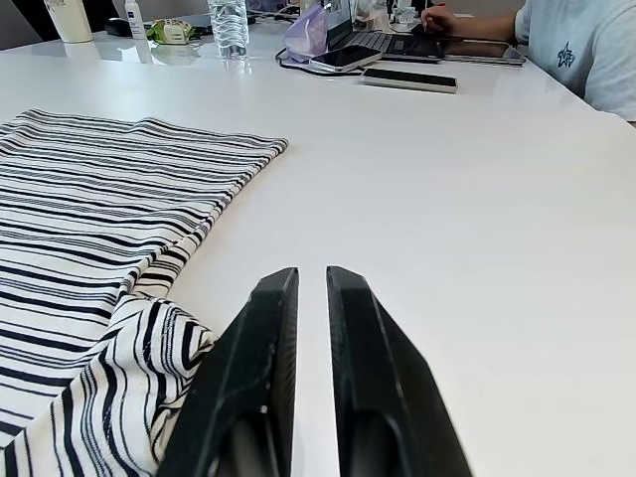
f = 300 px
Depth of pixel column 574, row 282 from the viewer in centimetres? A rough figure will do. 19 cm.
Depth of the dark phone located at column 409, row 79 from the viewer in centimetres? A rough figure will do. 52 cm.
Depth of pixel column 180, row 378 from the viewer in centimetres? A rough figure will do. 13 cm.
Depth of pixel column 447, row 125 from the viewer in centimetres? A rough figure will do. 39 cm.
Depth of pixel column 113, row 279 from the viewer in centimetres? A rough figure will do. 18 cm.
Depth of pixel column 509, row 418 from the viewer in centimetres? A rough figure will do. 13 cm.
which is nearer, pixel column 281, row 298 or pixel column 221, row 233 Pixel column 281, row 298.
